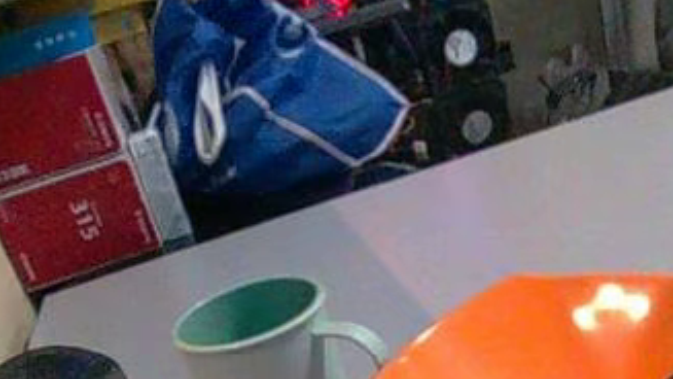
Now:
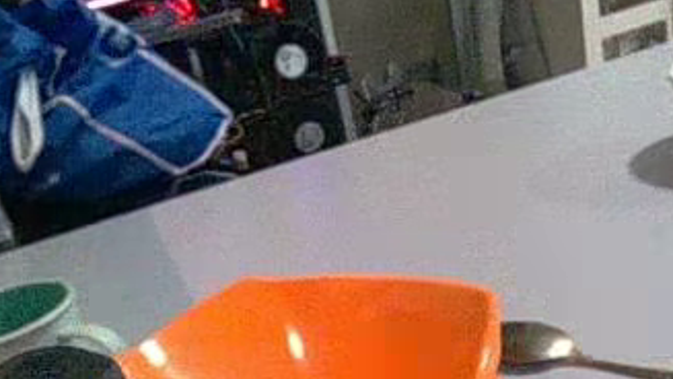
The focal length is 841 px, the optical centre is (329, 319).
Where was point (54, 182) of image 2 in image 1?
[232, 175]
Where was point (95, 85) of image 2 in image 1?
[274, 76]
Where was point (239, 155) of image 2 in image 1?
[419, 146]
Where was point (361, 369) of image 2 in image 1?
hidden
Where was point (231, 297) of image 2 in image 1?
[499, 295]
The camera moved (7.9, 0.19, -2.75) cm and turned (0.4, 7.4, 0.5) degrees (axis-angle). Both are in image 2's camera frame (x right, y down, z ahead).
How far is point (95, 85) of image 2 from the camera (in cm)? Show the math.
Same point in image 1: (274, 76)
Lens distortion: small
Without the rotation = (274, 76) rotated by (-0.4, -7.4, -0.5) degrees = (161, 79)
Parallax in x = 161 - 95 = 66 px
Pixels from centre = 161 - 329 = -168 px
Depth = (focal length × move right - pixels from centre × move ahead) / parallax = (841 × 7.9 - (-168) × (-2.75)) / 66 = (6643.9 - 462) / 66 = 6181.9 / 66 = 93.7 cm
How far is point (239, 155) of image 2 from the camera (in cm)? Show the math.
Same point in image 1: (419, 146)
Lens distortion: small
Without the rotation = (419, 146) rotated by (-0.4, -7.4, -0.5) degrees = (309, 153)
Parallax in x = 309 - 239 = 70 px
Pixels from centre = 309 - 329 = -20 px
Depth = (focal length × move right - pixels from centre × move ahead) / parallax = (841 × 7.9 - (-20) × (-2.75)) / 70 = (6643.9 - 55) / 70 = 6588.9 / 70 = 94.1 cm
